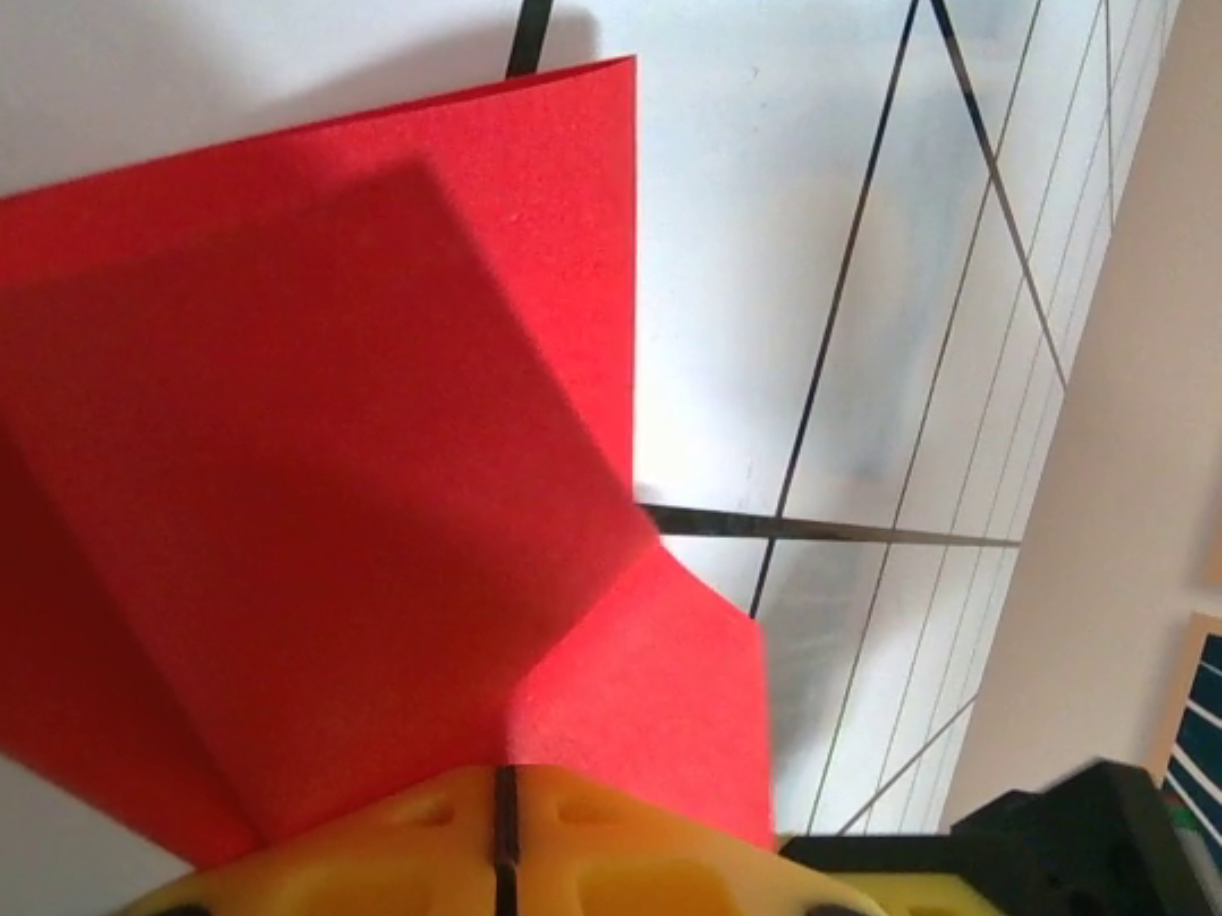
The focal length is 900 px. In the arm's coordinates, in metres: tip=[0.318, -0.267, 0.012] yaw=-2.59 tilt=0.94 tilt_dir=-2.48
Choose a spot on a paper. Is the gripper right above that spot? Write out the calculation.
Paper: pixel (295, 452)
Where the gripper would land: (463, 784)
Error right in the picture ≈ -0.021 m
Error up in the picture ≈ 0.044 m
Picture right, in the arm's axes = (cos(yaw), sin(yaw)) = (cos(-2.59), sin(-2.59)) = (-0.852, -0.524)
Picture up, in the arm's axes = (-sin(yaw), cos(yaw)) = (0.524, -0.852)
Move = error right × picture right + error up × picture up = -0.021 × (-0.852, -0.524) + 0.044 × (0.524, -0.852) = (0.041, -0.026) m
Goal = tip + move = (0.318, -0.267) + (0.041, -0.026) = (0.359, -0.293) m
Length of the move = √(0.041² + (-0.026)²) = 0.049 m
Lined up (within 0.02 m)? 0.049 ≥ 0.02, so no
